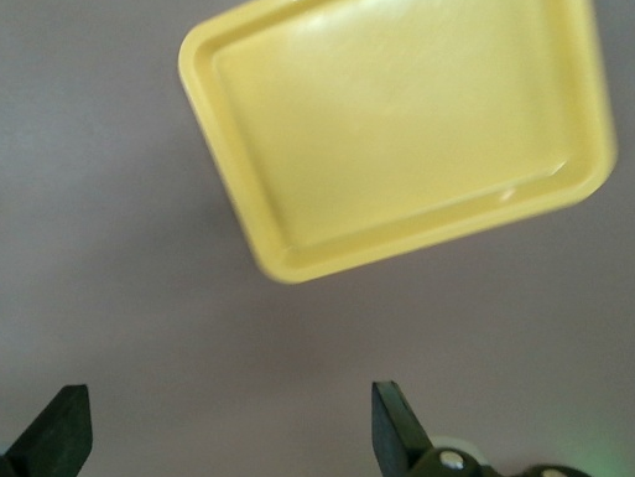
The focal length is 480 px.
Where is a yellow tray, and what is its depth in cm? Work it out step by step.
Position in the image: (401, 102)
Edges: (209, 146), (594, 36)
Size in pixels = √((594 - 209)² + (146 - 36)²) = 400 px
Physical size ≈ 33.9 cm
Depth = focal length × physical size / size in pixels = 480 × 33.9 / 400 = 40.7 cm
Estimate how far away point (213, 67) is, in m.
0.453
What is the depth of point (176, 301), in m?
0.552
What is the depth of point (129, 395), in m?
0.611
